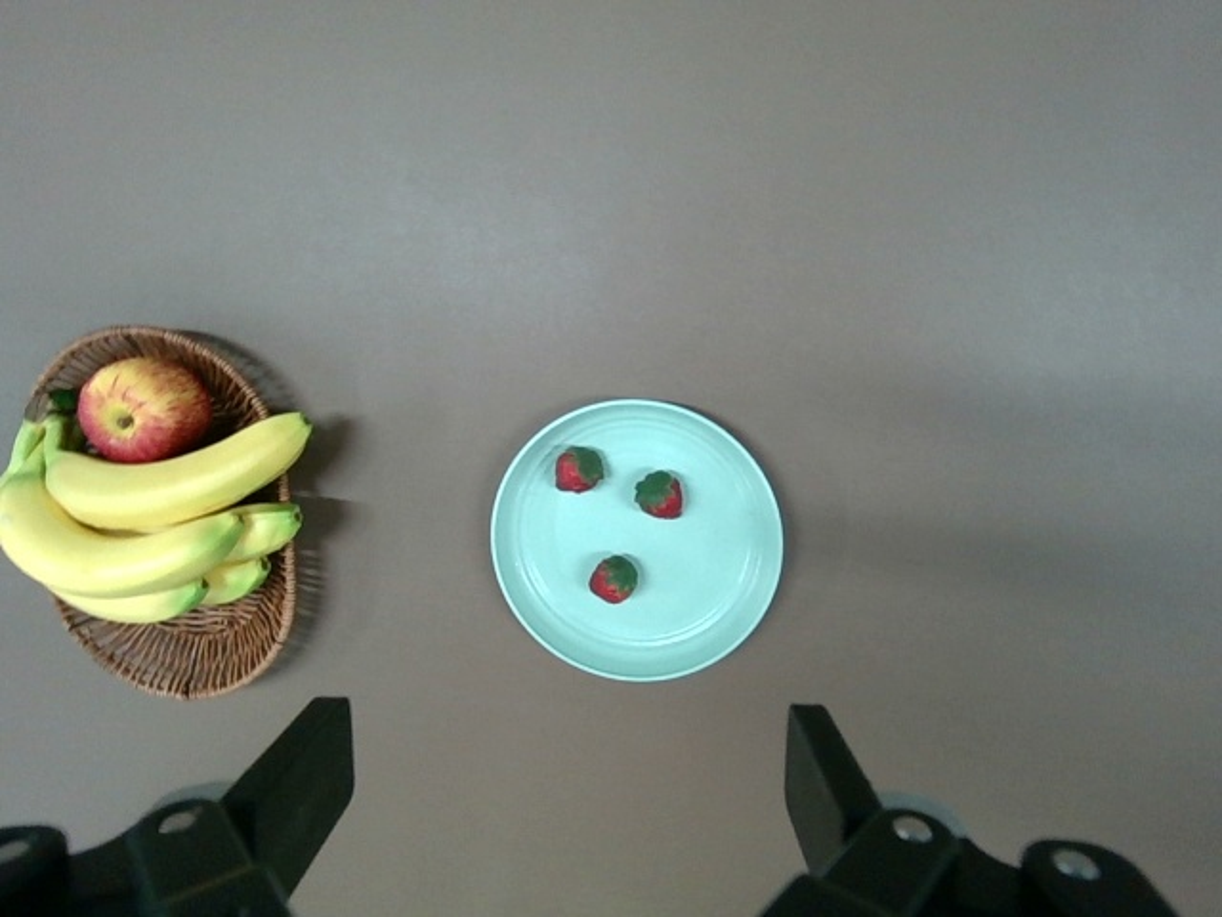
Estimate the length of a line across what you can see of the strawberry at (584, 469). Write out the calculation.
Actual size ≈ 3.2 cm
Edges: (556, 469), (604, 469)
Size in pixels = 604 − 556 = 48 px
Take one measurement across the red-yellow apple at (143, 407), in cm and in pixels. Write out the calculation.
Actual size ≈ 6.7 cm
Edges: (132, 358), (156, 459)
Size in pixels = √((156 − 132)² + (459 − 358)²) = 104 px
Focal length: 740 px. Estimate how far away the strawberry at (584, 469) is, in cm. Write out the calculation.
Distance from the camera = focal length × actual size / size in pixels = 740 × 3.2 / 48 = 49.3 cm
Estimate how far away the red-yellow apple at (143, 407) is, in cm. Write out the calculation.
Distance from the camera = focal length × actual size / size in pixels = 740 × 6.7 / 104 = 47.7 cm
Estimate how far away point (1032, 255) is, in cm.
45.9
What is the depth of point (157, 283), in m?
0.533
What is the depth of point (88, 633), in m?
0.566
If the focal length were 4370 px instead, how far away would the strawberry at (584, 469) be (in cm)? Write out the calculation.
Distance from the camera = focal length × actual size / size in pixels = 4370 × 3.2 / 48 = 291.3 cm
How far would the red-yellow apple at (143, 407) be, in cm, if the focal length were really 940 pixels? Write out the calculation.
Distance from the camera = focal length × actual size / size in pixels = 940 × 6.7 / 104 = 60.6 cm
